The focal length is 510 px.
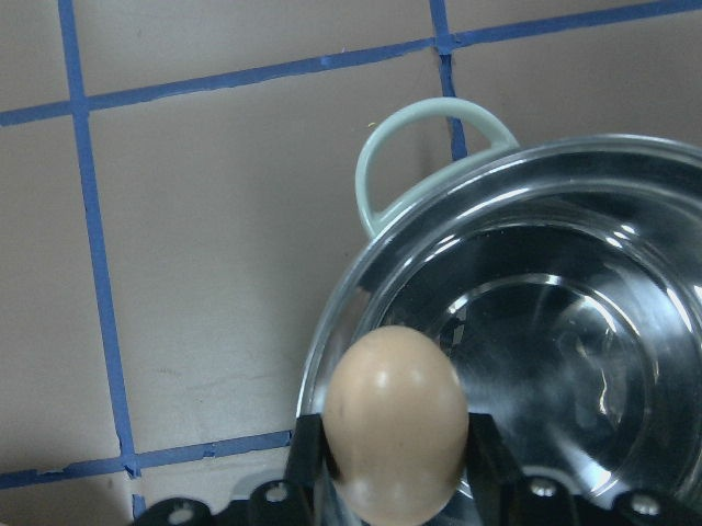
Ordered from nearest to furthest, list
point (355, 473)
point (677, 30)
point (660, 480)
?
point (355, 473), point (660, 480), point (677, 30)

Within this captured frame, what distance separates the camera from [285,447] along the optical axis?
1.074 ft

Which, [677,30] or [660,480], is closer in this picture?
[660,480]

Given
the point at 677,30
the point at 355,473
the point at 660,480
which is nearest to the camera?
the point at 355,473

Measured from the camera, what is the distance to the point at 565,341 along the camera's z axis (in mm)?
282

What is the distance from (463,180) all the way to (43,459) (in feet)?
1.06

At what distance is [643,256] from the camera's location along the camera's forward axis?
0.26 m

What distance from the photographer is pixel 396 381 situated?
0.13 metres

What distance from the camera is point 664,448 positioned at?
0.897ft

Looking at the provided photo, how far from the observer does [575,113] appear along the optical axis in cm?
32.8

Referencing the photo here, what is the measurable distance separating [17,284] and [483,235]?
29.9 centimetres

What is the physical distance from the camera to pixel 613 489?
275 millimetres

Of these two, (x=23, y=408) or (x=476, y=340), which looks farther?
(x=23, y=408)

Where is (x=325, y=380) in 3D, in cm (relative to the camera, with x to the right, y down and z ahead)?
(-1.1, 4.5, 19.7)

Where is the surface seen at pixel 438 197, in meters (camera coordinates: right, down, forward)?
(0.033, -0.026, 0.199)

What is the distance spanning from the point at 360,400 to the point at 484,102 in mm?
256

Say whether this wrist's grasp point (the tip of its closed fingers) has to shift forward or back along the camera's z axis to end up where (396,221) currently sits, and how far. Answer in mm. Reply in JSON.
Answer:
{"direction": "forward", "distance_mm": 38}

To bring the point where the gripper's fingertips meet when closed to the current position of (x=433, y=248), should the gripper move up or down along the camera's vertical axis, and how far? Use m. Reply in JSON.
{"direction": "up", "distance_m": 0.065}

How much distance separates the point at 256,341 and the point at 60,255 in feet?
0.46

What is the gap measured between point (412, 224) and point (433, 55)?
0.18 metres

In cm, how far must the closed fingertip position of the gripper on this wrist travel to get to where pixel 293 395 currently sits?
17.7

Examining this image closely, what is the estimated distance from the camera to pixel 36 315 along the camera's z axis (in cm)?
33.4

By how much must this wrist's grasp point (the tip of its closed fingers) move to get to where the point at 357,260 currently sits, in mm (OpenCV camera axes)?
(-11, -59, 37)

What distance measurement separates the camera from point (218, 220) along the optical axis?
0.33 m

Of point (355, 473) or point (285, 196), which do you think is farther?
point (285, 196)

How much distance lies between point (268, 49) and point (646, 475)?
339mm

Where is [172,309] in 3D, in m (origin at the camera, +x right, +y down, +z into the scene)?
(-0.118, 0.029, 0.332)
